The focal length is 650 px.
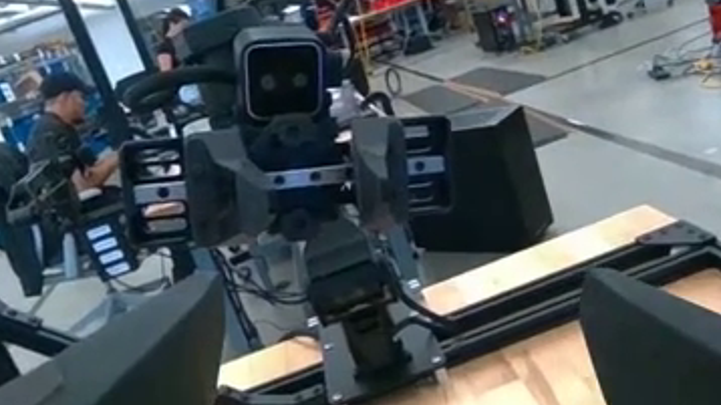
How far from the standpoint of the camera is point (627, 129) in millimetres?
3660

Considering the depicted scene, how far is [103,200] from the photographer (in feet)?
6.618

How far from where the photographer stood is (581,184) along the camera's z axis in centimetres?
317.6

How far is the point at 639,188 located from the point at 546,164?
0.717m

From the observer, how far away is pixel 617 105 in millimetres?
4107

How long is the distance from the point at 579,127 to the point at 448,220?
1620 millimetres

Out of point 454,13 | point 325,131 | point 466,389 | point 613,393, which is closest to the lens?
point 613,393

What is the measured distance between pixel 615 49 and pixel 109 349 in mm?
5875

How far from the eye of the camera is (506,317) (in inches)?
28.09

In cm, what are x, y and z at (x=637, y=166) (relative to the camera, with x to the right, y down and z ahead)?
(134.0, -17.7, 315.1)

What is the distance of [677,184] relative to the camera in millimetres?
2822

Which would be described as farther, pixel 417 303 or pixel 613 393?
pixel 417 303

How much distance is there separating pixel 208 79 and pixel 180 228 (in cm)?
9.3

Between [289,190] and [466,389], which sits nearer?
[289,190]

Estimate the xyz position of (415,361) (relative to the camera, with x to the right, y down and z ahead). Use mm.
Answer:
(57, 162, 670)

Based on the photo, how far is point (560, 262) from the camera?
0.780 metres

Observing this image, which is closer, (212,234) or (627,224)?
(212,234)

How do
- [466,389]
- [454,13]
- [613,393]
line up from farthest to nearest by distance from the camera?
1. [454,13]
2. [466,389]
3. [613,393]

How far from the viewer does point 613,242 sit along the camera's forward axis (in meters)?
0.785

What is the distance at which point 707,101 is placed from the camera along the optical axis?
3.646 m

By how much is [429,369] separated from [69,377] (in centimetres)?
61.5

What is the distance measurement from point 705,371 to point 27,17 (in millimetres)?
5646

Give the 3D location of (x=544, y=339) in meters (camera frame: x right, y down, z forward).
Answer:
(0.188, 0.140, 0.670)
